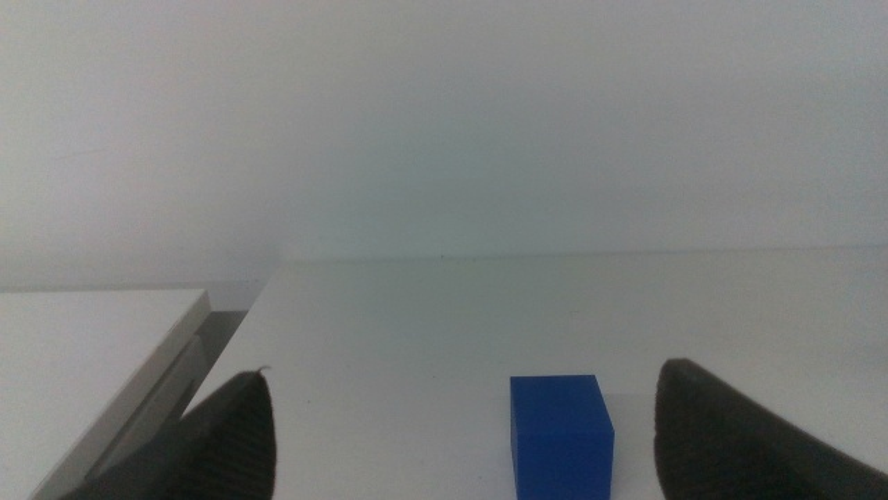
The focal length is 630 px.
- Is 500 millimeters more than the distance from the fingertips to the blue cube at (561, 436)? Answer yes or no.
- yes
